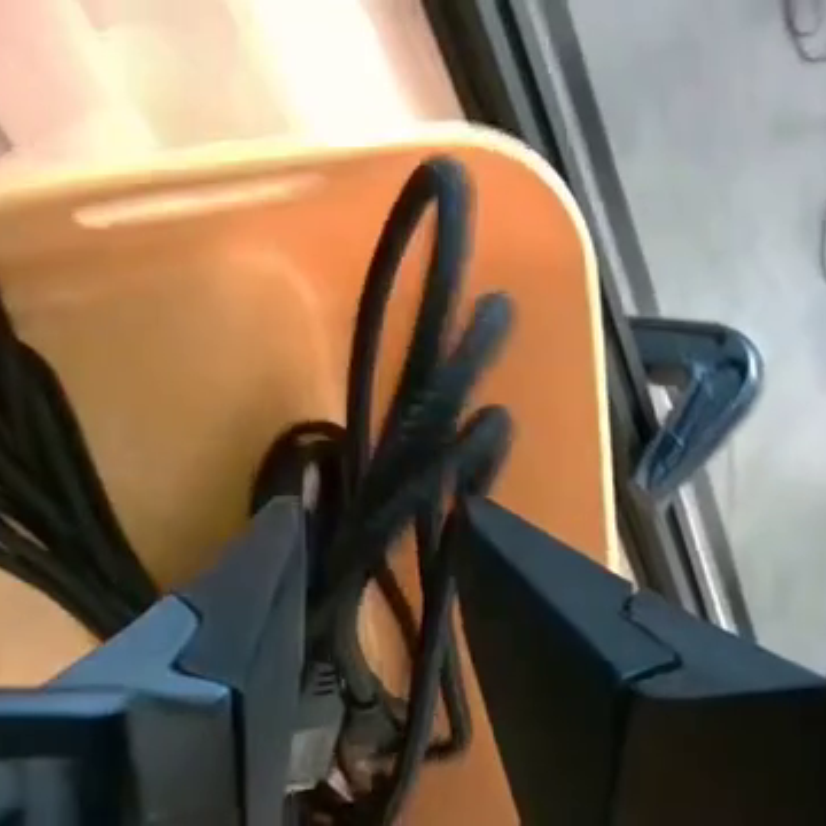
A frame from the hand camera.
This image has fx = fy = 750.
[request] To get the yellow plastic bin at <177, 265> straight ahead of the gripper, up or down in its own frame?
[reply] up
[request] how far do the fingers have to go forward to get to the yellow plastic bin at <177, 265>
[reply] 8.5 cm
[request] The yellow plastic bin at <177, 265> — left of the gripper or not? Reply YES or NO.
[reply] YES
